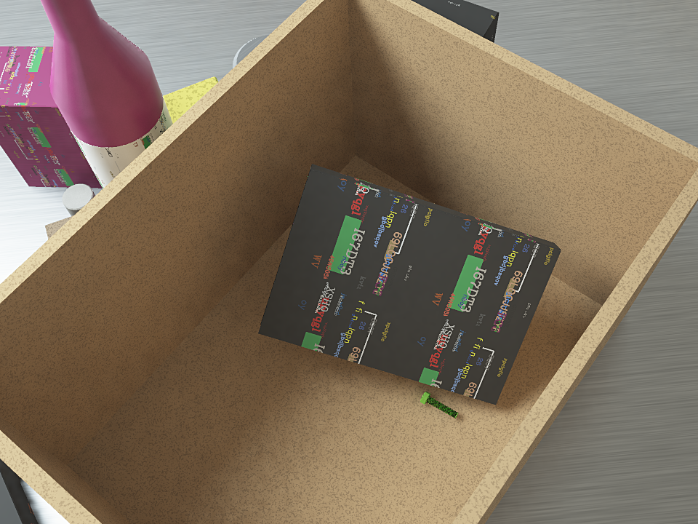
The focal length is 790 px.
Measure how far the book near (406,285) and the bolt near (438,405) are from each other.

10.9 cm.

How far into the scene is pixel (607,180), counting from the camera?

56.1 cm.

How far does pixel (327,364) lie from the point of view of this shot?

67.0 cm.

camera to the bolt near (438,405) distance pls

64.3 cm.

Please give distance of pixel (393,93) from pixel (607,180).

19.1 cm.

